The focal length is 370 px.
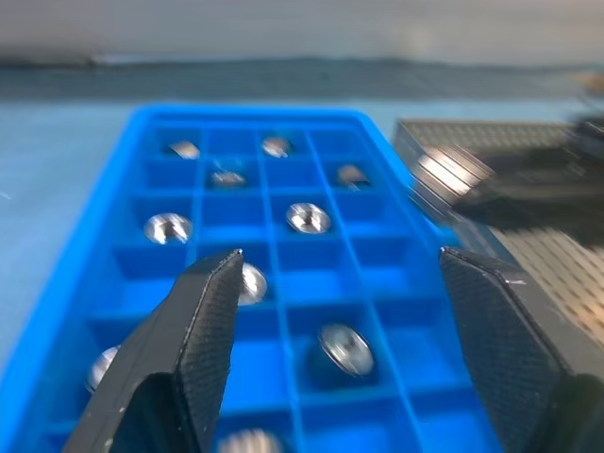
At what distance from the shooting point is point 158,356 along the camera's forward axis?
6.1 centimetres

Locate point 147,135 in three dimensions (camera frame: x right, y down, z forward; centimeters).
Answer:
(-13.3, -8.2, 31.4)

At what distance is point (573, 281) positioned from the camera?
0.968ft

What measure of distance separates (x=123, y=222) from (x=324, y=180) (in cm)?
15.4

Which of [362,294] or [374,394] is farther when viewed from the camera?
[362,294]

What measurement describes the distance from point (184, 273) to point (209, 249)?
0.156m

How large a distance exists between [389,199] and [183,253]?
15.8 centimetres

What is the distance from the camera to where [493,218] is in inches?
6.04

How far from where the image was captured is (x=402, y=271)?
0.865 feet

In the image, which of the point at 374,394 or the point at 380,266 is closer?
the point at 374,394

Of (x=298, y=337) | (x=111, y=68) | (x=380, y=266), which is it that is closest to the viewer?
(x=298, y=337)

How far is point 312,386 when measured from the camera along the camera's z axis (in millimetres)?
190

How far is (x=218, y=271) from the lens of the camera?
0.084 meters

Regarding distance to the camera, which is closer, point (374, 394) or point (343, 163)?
point (374, 394)

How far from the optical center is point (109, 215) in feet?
0.729

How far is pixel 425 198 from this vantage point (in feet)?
0.563

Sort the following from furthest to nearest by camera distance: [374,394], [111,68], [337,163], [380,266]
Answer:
[111,68], [337,163], [380,266], [374,394]

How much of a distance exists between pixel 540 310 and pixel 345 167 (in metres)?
0.276

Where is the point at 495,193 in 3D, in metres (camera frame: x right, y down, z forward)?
(0.077, -0.015, 0.148)

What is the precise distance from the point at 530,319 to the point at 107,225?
219 mm

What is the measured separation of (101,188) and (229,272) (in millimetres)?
191

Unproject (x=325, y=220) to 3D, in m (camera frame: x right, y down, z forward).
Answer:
(0.016, -0.008, 0.276)

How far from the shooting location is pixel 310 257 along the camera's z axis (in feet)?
0.823
